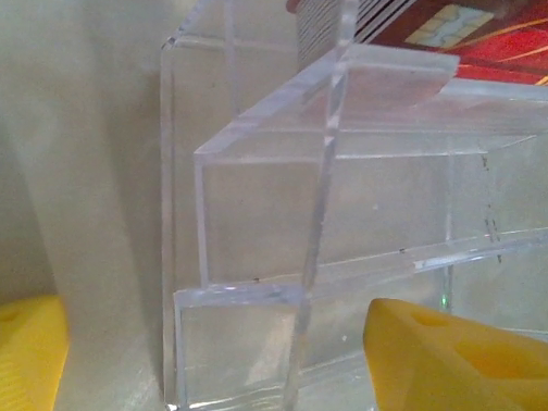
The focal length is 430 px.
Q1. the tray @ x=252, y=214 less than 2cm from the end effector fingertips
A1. no

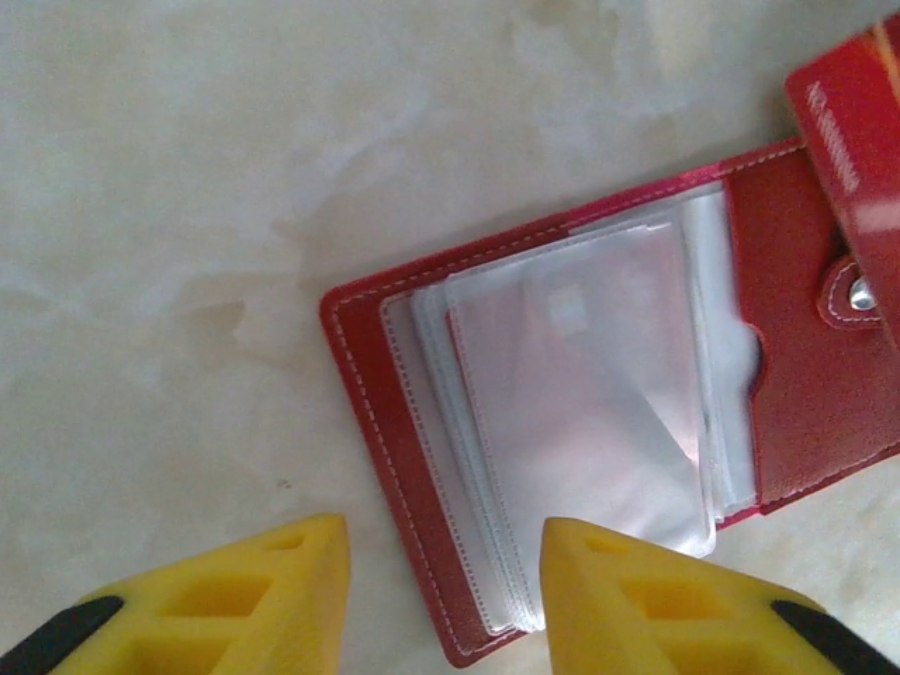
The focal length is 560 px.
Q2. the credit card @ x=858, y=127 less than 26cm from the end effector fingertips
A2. yes

